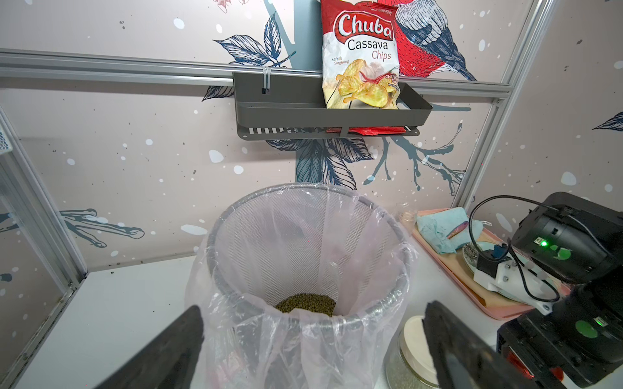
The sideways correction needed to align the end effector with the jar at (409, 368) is 5.5 in to the right.
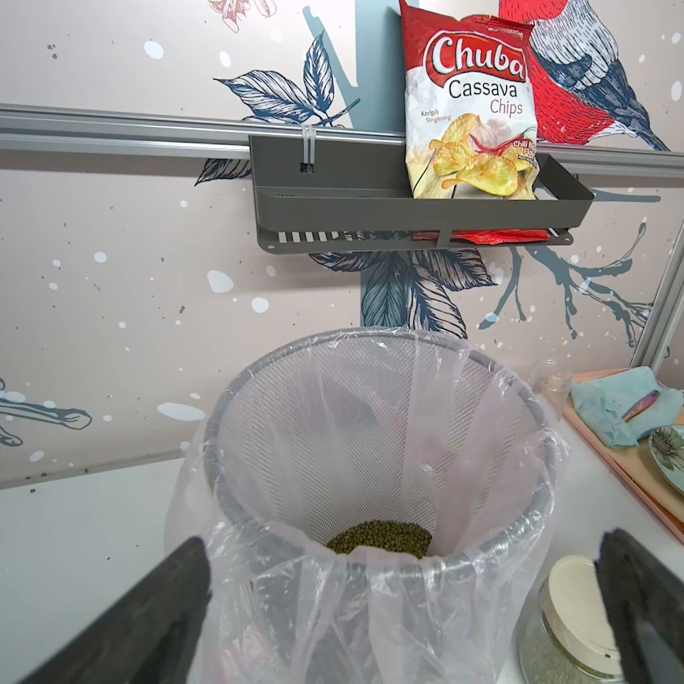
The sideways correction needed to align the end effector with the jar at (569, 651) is 5.4 in to the right.
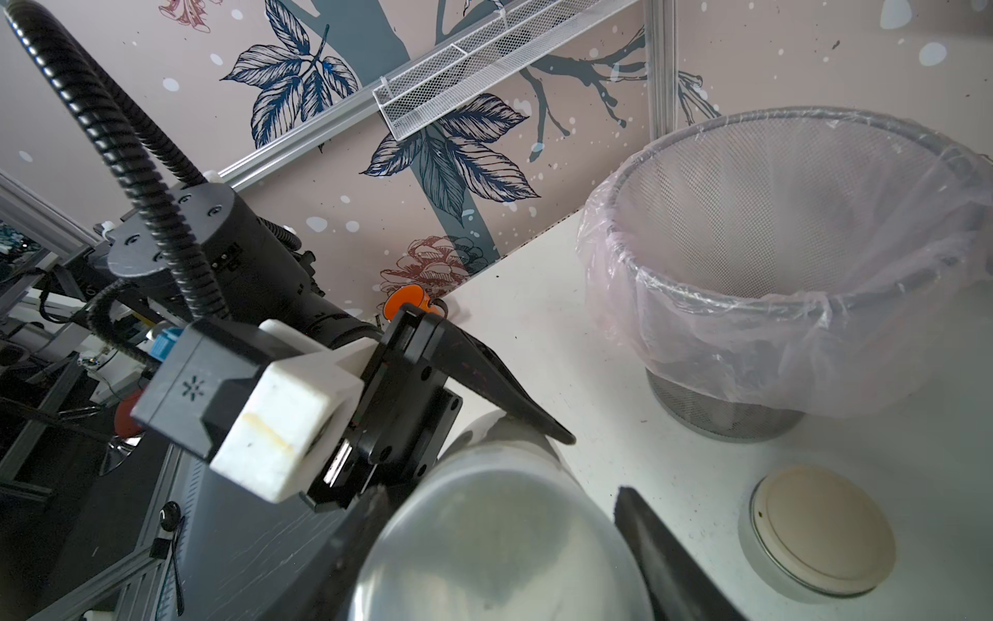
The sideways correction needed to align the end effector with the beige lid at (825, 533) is 9.7 in to the right.
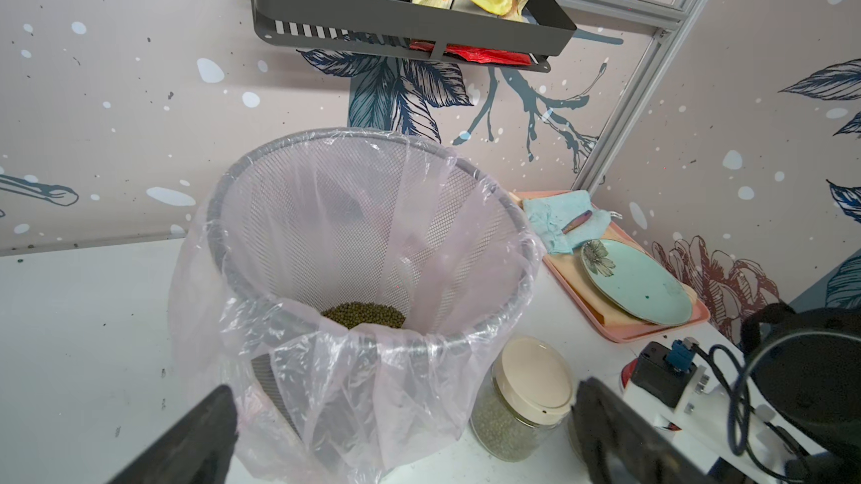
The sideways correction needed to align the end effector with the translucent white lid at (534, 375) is 5.4 in to the right.
